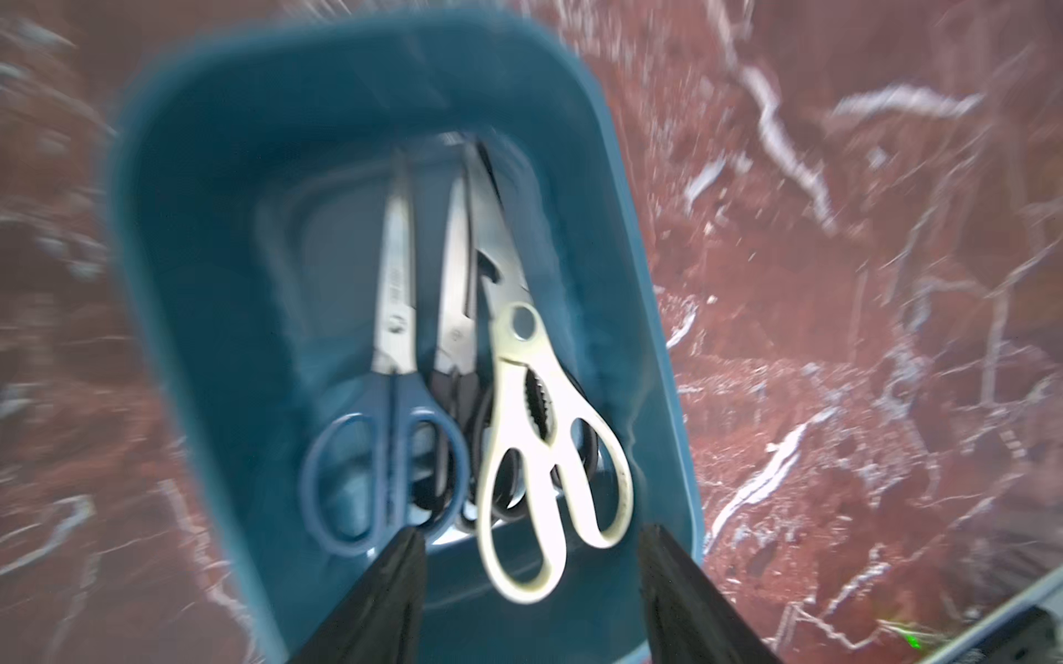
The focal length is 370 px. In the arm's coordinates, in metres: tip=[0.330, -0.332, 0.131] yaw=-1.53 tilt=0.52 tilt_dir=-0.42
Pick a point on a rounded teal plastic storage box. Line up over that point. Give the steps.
Rounded teal plastic storage box: at (271, 104)
Where the gripper would land: (495, 459)
Gap right in the image ≈ -0.082 m
Gap up in the image ≈ 0.126 m
Image right, in the arm's axes = (cos(yaw), sin(yaw)) = (cos(-1.53), sin(-1.53)) = (0.041, -0.999)
Image up, in the arm's axes = (-sin(yaw), cos(yaw)) = (0.999, 0.041)
Move = gap right · image right + gap up · image up = -0.082 · (0.041, -0.999) + 0.126 · (0.999, 0.041) = (0.123, 0.087) m
Target = tip + move = (0.330, -0.332) + (0.123, 0.087) = (0.453, -0.245) m
Distance to move = √(0.123² + 0.087²) = 0.151 m
Lined up to begin with (within 0.02 m)? 0.151 ≥ 0.02, so no
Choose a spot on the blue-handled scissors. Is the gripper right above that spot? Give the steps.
Blue-handled scissors: at (396, 404)
Where the gripper would land: (495, 459)
Gap right in the image ≈ -0.040 m
Gap up in the image ≈ 0.020 m
Image right, in the arm's axes = (cos(yaw), sin(yaw)) = (cos(-1.53), sin(-1.53)) = (0.041, -0.999)
Image up, in the arm's axes = (-sin(yaw), cos(yaw)) = (0.999, 0.041)
Move = gap right · image right + gap up · image up = -0.040 · (0.041, -0.999) + 0.020 · (0.999, 0.041) = (0.018, 0.041) m
Target = tip + move = (0.330, -0.332) + (0.018, 0.041) = (0.348, -0.291) m
Distance to move = √(0.018² + 0.041²) = 0.045 m
Lined up (within 0.02 m)? 0.045 ≥ 0.02, so no
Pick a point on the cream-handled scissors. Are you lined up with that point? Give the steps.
Cream-handled scissors: at (522, 349)
Where the gripper would land: (495, 459)
Gap right in the image ≈ 0.016 m
Gap up in the image ≈ 0.040 m
Image right, in the arm's axes = (cos(yaw), sin(yaw)) = (cos(-1.53), sin(-1.53)) = (0.041, -0.999)
Image up, in the arm's axes = (-sin(yaw), cos(yaw)) = (0.999, 0.041)
Move = gap right · image right + gap up · image up = 0.016 · (0.041, -0.999) + 0.040 · (0.999, 0.041) = (0.041, -0.014) m
Target = tip + move = (0.330, -0.332) + (0.041, -0.014) = (0.371, -0.346) m
Distance to move = √(0.041² + (-0.014)²) = 0.043 m
Lined up (within 0.02 m)? 0.043 ≥ 0.02, so no
